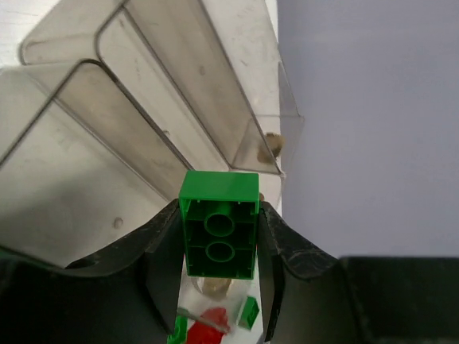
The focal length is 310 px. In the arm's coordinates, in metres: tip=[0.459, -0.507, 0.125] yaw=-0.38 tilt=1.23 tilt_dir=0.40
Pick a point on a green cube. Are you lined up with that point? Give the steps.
Green cube: at (219, 201)
Spot straight below the gripper: (82, 187)
Offset right in the image ≈ -0.017 m (measured in the arm's xy plane; from this camera angle, the point appears right of the landing spot)
Offset up in the image ≈ 0.008 m (measured in the arm's xy plane; from this camera angle, the point appears below the landing spot)
Image right, in the arm's axes = (cos(yaw), sin(yaw)) = (cos(-0.38), sin(-0.38)) = (0.929, -0.371)
Image up, in the arm's axes = (-sin(yaw), cos(yaw)) = (0.371, 0.929)
Move = offset right * image right + offset up * image up = -0.017 * (0.929, -0.371) + 0.008 * (0.371, 0.929) = (-0.013, 0.014) m
New position = tip + move = (0.459, -0.507) + (-0.013, 0.014) = (0.446, -0.493) m
Distance to move = sqrt((-0.013)^2 + 0.014^2) = 0.019 m
Lined up (within 0.02 m)? 0.019 < 0.02, so yes
